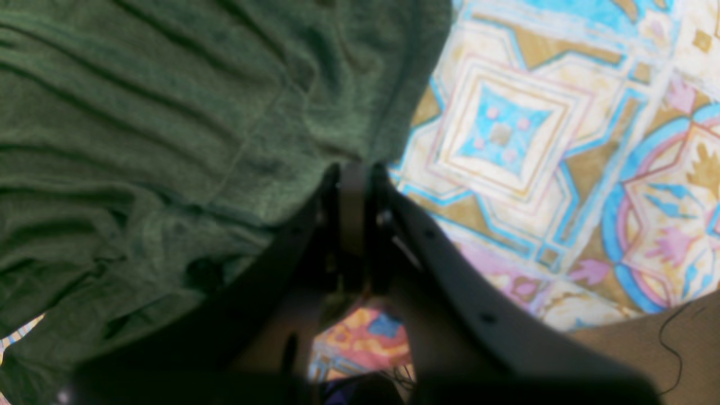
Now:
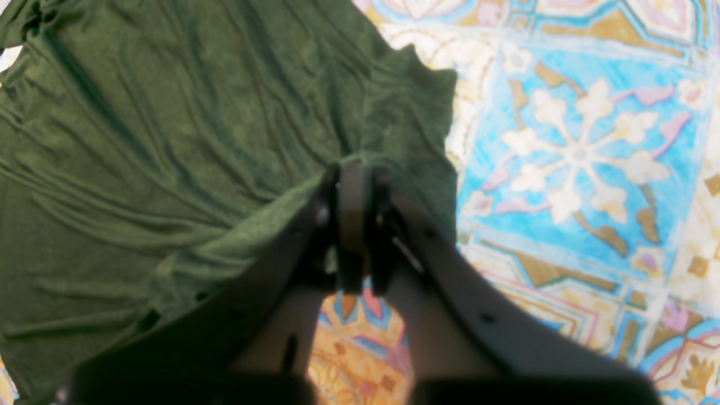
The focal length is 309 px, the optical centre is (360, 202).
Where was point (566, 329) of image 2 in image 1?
[555, 120]
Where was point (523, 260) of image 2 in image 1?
[519, 38]
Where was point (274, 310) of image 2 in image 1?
on the gripper
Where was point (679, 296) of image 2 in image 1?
[688, 70]
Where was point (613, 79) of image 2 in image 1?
out of view
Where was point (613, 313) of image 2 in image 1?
[611, 95]
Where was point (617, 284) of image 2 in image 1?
[622, 60]
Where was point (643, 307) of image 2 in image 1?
[646, 86]
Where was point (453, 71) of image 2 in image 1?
out of view
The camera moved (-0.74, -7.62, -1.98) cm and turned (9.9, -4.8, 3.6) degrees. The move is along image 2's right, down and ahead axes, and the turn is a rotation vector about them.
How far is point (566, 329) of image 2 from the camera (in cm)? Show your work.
Match in image 1: (555, 120)
Lens distortion: small
Corrected for the turn = (555, 120) rotated by (-9.9, 4.8, -3.6) degrees = (581, 159)
Parallax in y = 159 - 329 = -170 px
Pixels from centre = 159 - 202 = -43 px
Depth = (focal length × move down - pixels from centre × move ahead) / parallax = (309 × (-7.62) - (-43) × (-1.98)) / (-170) = (-2354.58 - 85.14) / (-170) = -2439.72 / (-170) = 14.4 cm
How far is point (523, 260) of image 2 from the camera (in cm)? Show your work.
Match in image 1: (519, 38)
Lens distortion: small
Corrected for the turn = (519, 38) rotated by (-9.9, 4.8, -3.6) degrees = (531, 86)
Parallax in y = 86 - 260 = -174 px
Pixels from centre = 86 - 202 = -116 px
Depth = (focal length × move down - pixels from centre × move ahead) / parallax = (309 × (-7.62) - (-116) × (-1.98)) / (-174) = (-2354.58 - 229.68) / (-174) = -2584.26 / (-174) = 14.9 cm
